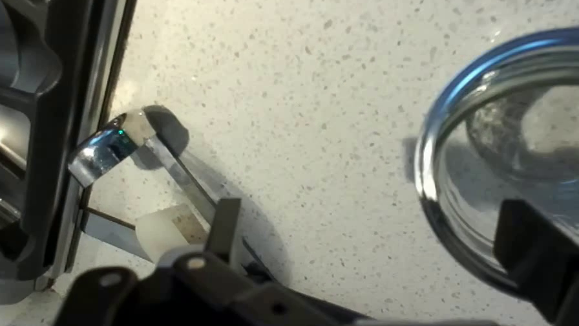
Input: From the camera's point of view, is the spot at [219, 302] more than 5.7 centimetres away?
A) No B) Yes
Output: B
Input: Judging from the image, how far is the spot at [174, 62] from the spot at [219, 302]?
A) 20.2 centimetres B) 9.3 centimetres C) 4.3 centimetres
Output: A
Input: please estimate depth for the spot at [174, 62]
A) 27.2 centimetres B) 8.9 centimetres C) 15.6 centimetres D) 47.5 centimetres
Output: A
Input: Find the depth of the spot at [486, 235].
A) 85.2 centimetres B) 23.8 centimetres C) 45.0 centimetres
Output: B
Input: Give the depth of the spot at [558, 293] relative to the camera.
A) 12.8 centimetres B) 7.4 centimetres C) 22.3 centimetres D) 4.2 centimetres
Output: A
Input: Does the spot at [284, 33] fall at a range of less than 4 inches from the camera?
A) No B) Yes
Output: A
